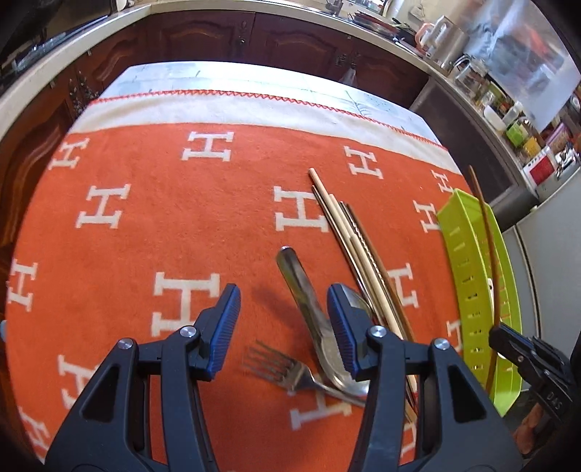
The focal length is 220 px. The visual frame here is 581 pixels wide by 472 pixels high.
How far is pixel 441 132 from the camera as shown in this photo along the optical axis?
0.648m

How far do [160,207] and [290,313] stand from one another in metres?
0.125

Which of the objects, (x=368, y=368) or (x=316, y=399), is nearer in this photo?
(x=368, y=368)

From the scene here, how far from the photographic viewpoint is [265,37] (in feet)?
1.734

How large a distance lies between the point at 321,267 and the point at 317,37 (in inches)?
30.55

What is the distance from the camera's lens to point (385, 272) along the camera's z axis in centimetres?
17.4

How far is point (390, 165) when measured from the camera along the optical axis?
0.259 m

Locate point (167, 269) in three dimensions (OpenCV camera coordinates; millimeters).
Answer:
(-79, 28, 136)

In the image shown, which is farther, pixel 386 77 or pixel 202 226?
pixel 386 77

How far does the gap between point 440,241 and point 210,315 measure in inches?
10.07

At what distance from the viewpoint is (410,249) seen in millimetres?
200

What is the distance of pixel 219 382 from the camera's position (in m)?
0.111

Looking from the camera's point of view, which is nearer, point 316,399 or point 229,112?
point 316,399

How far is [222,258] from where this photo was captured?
151 millimetres

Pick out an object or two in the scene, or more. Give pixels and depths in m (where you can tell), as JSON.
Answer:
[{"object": "tray", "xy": [468, 276], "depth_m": 0.178}, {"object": "cluttered counter", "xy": [508, 119]}, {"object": "fork", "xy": [280, 367], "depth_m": 0.124}, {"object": "steel soup spoon", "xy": [309, 305]}]

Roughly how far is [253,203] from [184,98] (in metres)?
0.179

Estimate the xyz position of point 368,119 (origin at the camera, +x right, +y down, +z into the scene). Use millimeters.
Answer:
(132, -171, 305)

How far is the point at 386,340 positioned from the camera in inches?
2.76
